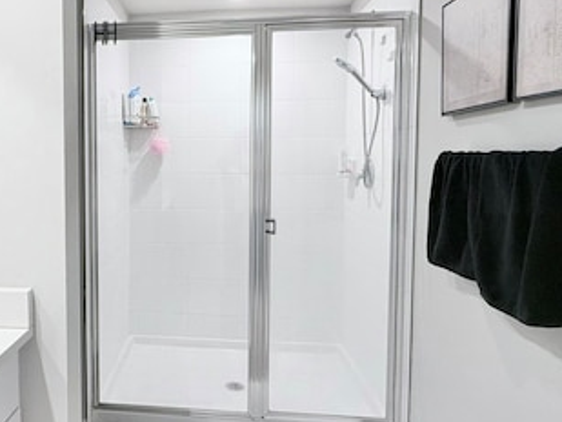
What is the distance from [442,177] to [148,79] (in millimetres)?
1723

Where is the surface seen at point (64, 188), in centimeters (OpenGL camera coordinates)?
(-61, 6, -122)

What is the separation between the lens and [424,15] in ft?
7.54

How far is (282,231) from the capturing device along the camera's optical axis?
9.30ft

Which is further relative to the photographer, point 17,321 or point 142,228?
point 142,228

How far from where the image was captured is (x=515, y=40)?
1626mm

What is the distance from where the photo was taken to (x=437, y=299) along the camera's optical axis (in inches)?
88.2

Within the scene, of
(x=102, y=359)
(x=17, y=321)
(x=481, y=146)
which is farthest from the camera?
(x=102, y=359)

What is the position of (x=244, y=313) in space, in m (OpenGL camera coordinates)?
(-0.25, -0.60, -2.84)

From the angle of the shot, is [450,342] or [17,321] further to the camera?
[450,342]

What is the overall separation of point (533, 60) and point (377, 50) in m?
1.20

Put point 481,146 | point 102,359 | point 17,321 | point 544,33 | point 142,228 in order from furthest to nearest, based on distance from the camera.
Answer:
point 142,228 → point 102,359 → point 481,146 → point 544,33 → point 17,321

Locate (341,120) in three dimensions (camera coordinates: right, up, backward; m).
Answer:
(0.30, 0.52, -2.85)

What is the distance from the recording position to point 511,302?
4.99 ft

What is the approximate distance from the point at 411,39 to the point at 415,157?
1.86 feet

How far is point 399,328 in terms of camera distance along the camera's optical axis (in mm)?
2608

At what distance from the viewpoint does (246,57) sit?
250cm

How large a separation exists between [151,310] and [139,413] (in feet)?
2.36

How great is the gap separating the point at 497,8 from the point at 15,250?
1.68 metres

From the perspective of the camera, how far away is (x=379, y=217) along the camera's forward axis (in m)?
2.75

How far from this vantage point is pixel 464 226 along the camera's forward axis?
1.89 metres

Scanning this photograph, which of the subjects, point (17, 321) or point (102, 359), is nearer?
point (17, 321)

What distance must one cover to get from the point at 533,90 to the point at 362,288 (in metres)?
1.62
